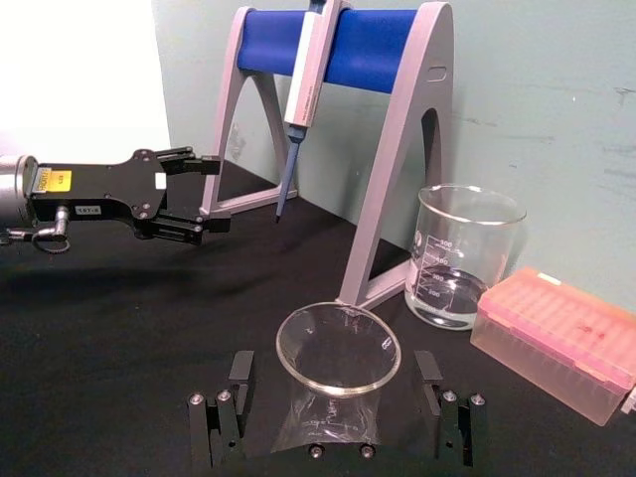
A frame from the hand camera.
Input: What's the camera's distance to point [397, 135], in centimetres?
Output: 32.9 cm.
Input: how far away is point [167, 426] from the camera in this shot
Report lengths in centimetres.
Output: 26.9 cm.
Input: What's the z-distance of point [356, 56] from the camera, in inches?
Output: 14.2 in.
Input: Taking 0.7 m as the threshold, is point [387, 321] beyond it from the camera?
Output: No.
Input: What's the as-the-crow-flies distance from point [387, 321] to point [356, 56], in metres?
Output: 0.254 m.
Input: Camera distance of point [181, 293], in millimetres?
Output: 405 mm.
